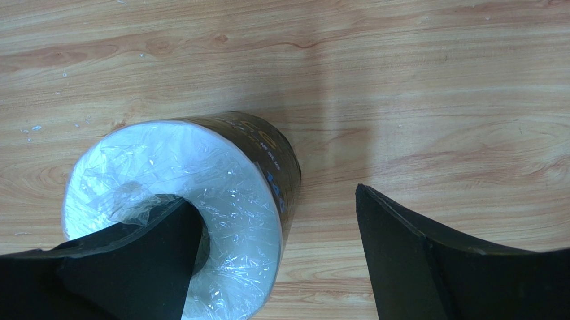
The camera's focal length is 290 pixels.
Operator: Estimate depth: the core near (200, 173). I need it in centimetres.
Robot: 10.8 centimetres
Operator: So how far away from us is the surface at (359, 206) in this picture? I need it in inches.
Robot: 5.5 inches
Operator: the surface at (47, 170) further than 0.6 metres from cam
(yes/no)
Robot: No
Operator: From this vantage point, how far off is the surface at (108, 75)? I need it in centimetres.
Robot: 22.1 centimetres
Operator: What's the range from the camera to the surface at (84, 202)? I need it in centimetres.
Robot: 11.7 centimetres
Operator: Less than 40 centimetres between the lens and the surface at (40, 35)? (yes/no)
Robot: Yes
